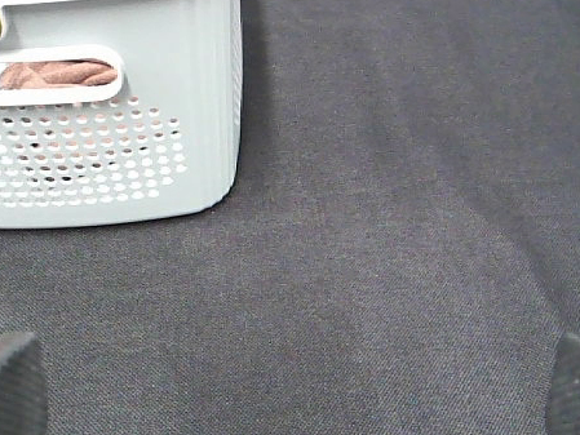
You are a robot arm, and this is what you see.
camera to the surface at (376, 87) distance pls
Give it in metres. ~0.567 metres
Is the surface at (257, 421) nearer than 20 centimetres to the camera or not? No
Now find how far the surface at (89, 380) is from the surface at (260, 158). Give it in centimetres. ~21.2 centimetres
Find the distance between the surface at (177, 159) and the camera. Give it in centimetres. ~41.9 centimetres
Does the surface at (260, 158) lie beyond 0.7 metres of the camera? No
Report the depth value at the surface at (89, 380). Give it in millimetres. ~384 millimetres
